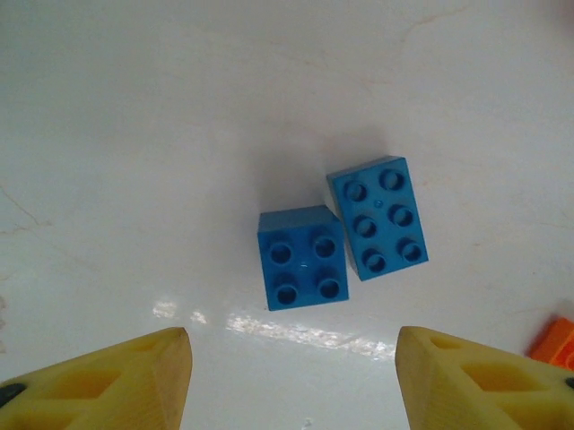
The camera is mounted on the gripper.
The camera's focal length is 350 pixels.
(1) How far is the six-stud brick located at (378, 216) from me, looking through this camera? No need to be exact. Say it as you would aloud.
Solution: fifteen centimetres
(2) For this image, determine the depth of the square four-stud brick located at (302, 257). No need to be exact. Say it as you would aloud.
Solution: thirteen centimetres
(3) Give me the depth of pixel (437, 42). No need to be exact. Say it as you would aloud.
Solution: sixteen centimetres
